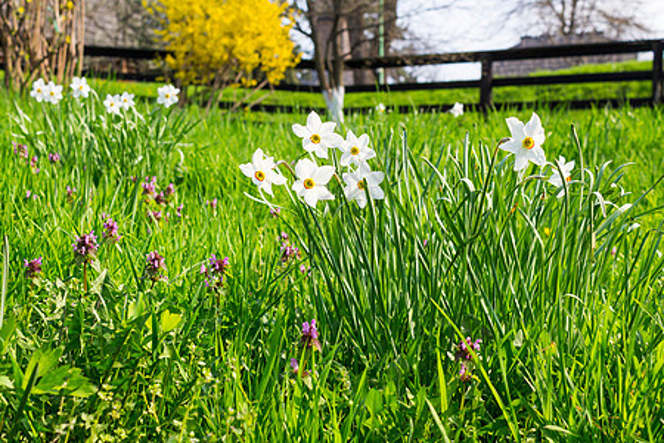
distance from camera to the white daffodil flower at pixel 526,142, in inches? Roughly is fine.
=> The white daffodil flower at pixel 526,142 sits 41in from the camera.
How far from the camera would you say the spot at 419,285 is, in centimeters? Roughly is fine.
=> Along the camera's viewing axis, the spot at 419,285 is 109cm out.
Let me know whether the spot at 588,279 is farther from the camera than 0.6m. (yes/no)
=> yes
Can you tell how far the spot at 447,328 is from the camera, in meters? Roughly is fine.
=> In this image, the depth of the spot at 447,328 is roughly 1.10m.
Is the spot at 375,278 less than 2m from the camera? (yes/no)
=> yes
